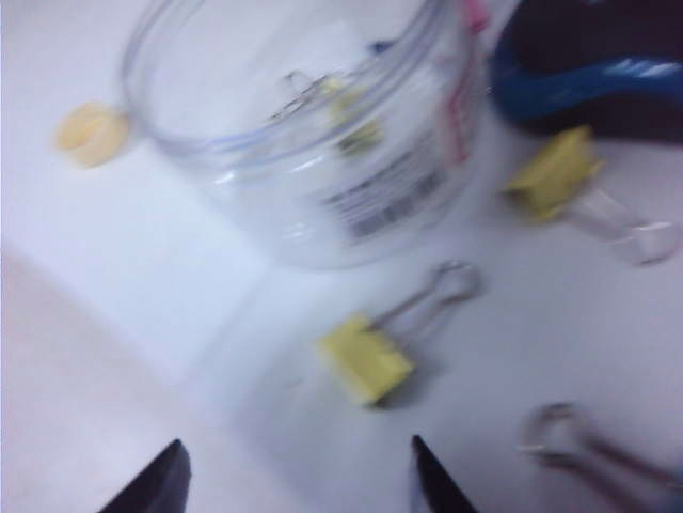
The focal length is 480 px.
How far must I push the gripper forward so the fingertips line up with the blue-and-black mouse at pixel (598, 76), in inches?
3.1
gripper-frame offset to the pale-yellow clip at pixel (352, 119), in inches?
right: 0.4, up: 1.9, forward: 2.3
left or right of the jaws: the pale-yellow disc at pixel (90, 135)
left
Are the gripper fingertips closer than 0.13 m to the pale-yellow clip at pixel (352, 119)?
Yes
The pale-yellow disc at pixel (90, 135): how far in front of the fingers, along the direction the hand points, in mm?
179
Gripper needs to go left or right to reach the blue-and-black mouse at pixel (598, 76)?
right
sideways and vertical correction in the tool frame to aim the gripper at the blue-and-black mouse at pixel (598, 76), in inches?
right: 3.0, up: 2.1
